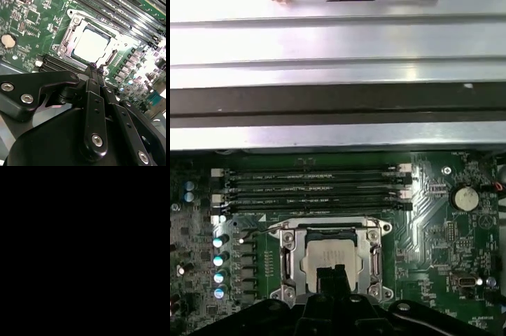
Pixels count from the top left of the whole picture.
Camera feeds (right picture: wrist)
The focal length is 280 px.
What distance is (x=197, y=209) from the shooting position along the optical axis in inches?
8.72

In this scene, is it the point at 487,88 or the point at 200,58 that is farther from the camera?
the point at 200,58

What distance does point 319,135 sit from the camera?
83 mm

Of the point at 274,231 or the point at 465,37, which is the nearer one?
the point at 274,231

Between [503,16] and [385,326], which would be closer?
[385,326]

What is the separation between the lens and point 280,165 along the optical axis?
228 mm

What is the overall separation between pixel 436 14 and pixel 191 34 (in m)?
0.229

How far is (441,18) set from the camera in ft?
0.877

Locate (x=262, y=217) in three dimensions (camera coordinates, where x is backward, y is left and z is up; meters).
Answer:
(-0.227, 0.063, -0.041)

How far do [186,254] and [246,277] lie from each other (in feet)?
0.177

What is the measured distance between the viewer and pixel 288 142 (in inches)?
3.24

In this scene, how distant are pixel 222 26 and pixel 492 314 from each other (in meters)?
0.349

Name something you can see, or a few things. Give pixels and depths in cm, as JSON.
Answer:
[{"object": "cpu cover", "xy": [287, 258], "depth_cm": 22.4}]

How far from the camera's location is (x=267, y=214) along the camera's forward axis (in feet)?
0.745

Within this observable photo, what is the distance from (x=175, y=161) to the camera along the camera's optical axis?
0.727 feet

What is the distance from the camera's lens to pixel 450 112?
0.281 ft

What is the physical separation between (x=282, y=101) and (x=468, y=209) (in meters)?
0.205

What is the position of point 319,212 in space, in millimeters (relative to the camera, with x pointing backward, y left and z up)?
(-231, 16, -37)
